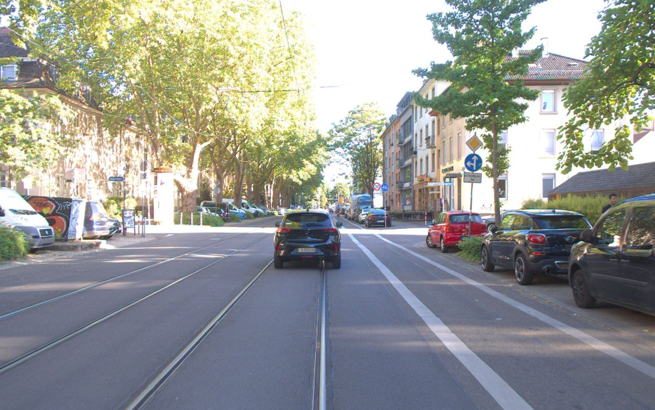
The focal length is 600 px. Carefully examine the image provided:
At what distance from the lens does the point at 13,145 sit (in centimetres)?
4865

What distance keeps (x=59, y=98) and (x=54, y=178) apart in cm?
631

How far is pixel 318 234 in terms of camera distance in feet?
46.9

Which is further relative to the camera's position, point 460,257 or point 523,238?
point 460,257

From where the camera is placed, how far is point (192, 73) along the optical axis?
43033 mm

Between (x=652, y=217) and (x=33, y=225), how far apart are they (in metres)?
18.1

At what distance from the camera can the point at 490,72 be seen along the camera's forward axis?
1852 cm

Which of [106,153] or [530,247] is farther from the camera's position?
[106,153]

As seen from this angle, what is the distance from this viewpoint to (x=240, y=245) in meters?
25.4

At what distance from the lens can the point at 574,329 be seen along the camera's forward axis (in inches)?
315

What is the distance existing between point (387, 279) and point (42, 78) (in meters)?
44.5

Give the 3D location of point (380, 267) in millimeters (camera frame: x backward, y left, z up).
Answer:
(-15792, -1407, -1573)

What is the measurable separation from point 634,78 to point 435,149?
4005 cm

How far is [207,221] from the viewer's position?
154 feet

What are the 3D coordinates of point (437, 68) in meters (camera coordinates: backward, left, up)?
(-19.27, -3.55, 4.21)

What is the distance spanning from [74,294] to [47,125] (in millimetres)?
38561

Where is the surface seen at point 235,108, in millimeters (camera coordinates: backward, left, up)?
(-44351, 6800, 6822)

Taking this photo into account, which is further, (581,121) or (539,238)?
(581,121)

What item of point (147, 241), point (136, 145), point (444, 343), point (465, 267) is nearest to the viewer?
point (444, 343)

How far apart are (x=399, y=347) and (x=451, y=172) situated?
4137cm

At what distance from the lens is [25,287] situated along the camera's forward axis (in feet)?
39.8

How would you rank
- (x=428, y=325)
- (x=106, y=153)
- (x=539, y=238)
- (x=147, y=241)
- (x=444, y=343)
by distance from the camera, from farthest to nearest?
(x=106, y=153) > (x=147, y=241) > (x=539, y=238) > (x=428, y=325) > (x=444, y=343)

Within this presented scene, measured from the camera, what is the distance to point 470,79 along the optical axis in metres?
18.7
